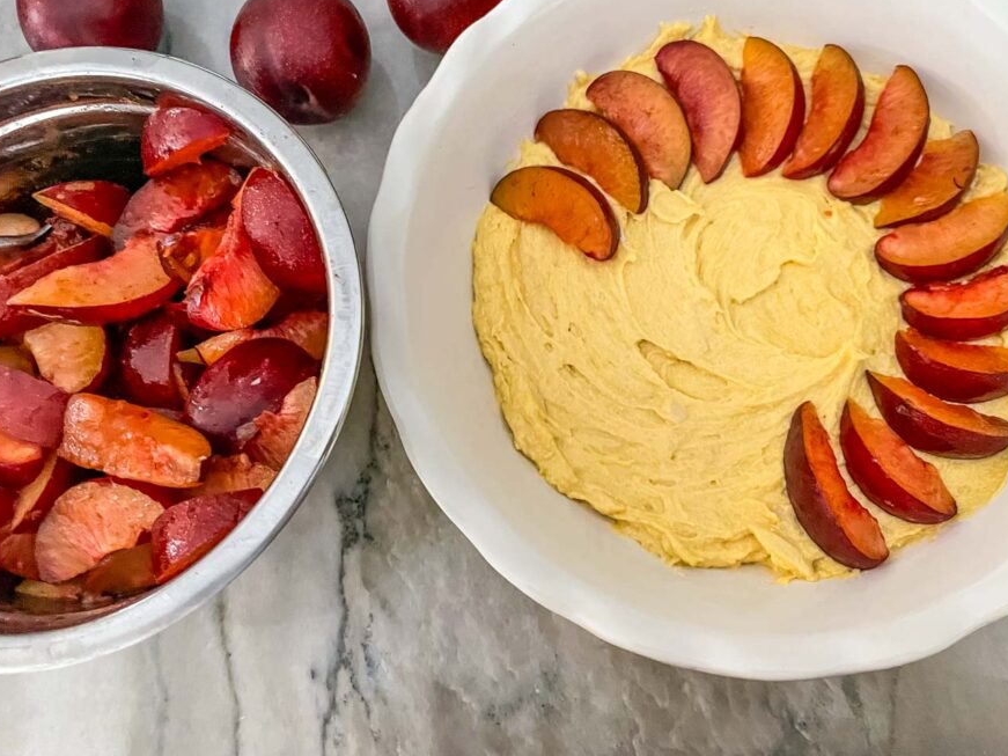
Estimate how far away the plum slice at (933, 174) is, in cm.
35.0
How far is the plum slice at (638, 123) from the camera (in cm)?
35.6
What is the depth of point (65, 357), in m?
0.30
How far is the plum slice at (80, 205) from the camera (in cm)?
31.1
